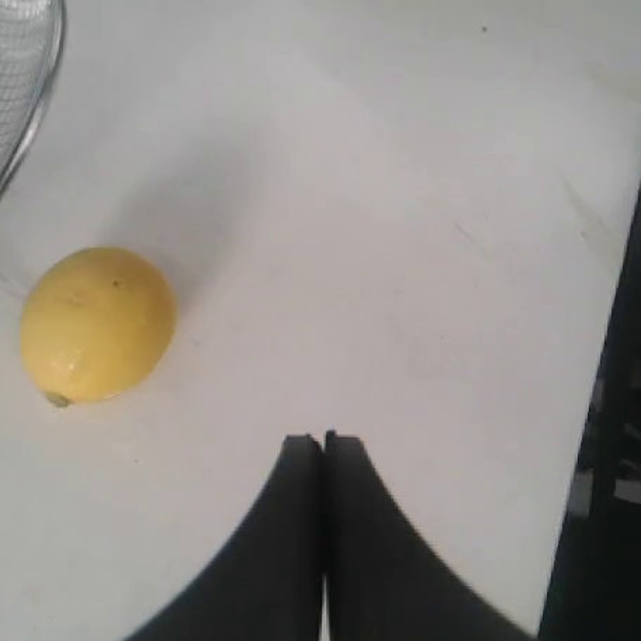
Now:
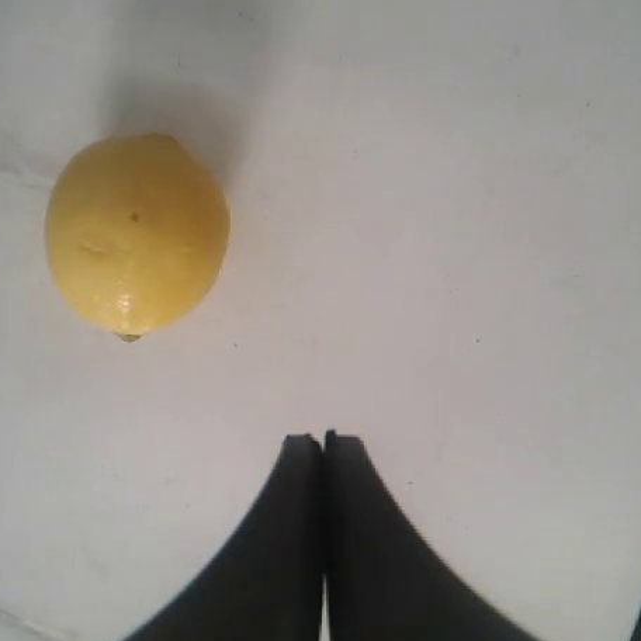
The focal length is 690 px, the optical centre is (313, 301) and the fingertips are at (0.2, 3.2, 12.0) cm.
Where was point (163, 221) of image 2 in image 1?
[135, 293]
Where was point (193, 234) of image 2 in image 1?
[152, 312]
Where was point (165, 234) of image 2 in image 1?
[134, 301]
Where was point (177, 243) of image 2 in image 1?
[140, 313]
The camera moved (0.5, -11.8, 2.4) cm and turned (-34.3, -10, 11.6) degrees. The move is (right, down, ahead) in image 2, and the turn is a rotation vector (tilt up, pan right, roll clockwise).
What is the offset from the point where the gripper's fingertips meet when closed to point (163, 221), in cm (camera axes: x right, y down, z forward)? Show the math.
Match in image 1: (135, 293)
Lens distortion: small
Corrected for the turn = (135, 293) rotated by (34.3, 10, -11.6) degrees = (195, -137)
Shift in y = -137 - 221 = -358 px
Pixels from centre = -137 - 301 = -438 px
Depth = (focal length * move down - pixels from centre * move ahead) / shift = (690 * (-11.8) - (-438) * 2.4) / (-358) = (-8142 - (-1051.2)) / (-358) = -7090.8 / (-358) = 19.8 cm
Right of the camera = (x - centre x) * depth / focal length = (163 - 313) * 19.8 / 690 = -4.3 cm
Down from the camera = (y - centre y) * depth / focal length = (221 - 301) * 19.8 / 690 = -2.3 cm
From the fingertips = (right, down, depth) - fingertips = (-4.3, -2.3, 19.8) - (0.2, 3.2, 12.0) = (-4.5, -5.5, 7.8) cm
Between the fingers? no
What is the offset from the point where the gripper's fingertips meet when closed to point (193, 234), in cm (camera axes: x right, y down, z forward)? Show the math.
Match in image 1: (152, 312)
Lens distortion: small
Corrected for the turn = (152, 312) rotated by (34.3, 10, -11.6) degrees = (220, -117)
Shift in y = -117 - 234 = -351 px
Pixels from centre = -117 - 301 = -418 px
Depth = (focal length * move down - pixels from centre * move ahead) / shift = (690 * (-11.8) - (-418) * 2.4) / (-351) = (-8142 - (-1003.2)) / (-351) = -7138.8 / (-351) = 20.3 cm
Right of the camera = (x - centre x) * depth / focal length = (193 - 313) * 20.3 / 690 = -3.5 cm
Down from the camera = (y - centre y) * depth / focal length = (234 - 301) * 20.3 / 690 = -2.0 cm
From the fingertips = (right, down, depth) - fingertips = (-3.5, -2.0, 20.3) - (0.2, 3.2, 12.0) = (-3.7, -5.2, 8.3) cm
Between the fingers? no
